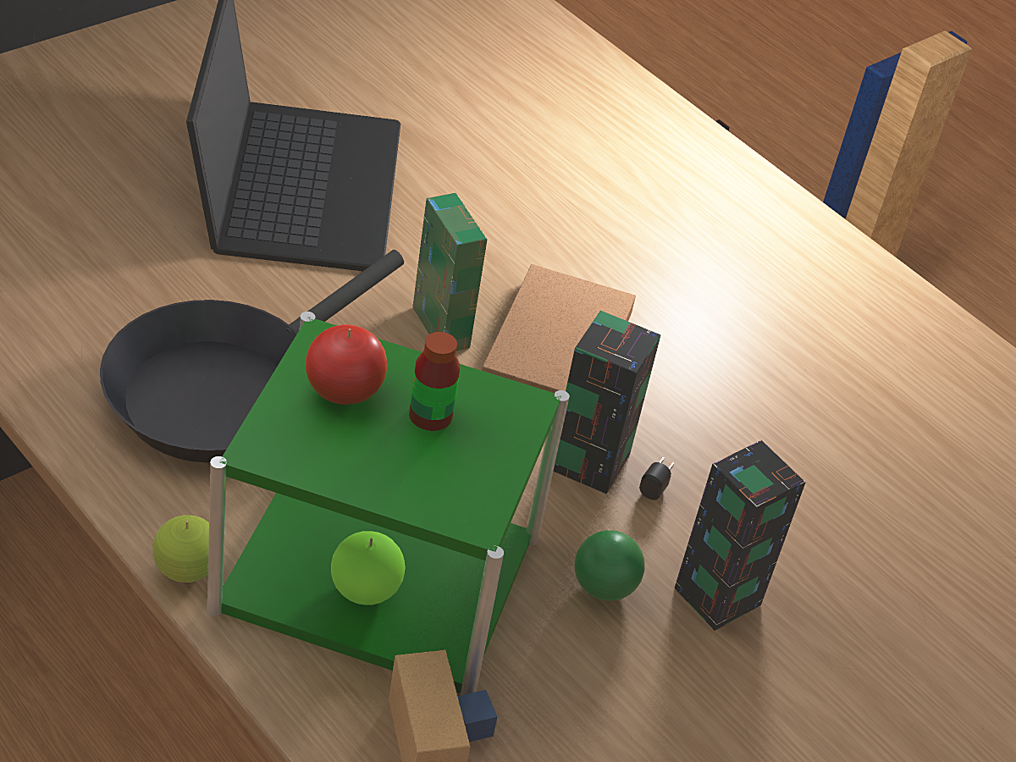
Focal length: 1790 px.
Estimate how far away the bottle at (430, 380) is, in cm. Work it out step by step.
True size ≈ 4.2 cm
Opposite edges: (413, 378), (457, 384)
Apparent size = sqrt((457 - 413)^2 + (384 - 378)^2) = 44 px
Depth = focal length * true size / apparent size = 1790 * 4.2 / 44 = 170.9 cm
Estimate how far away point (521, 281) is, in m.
2.242
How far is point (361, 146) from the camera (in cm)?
237.9
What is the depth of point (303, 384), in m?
1.749
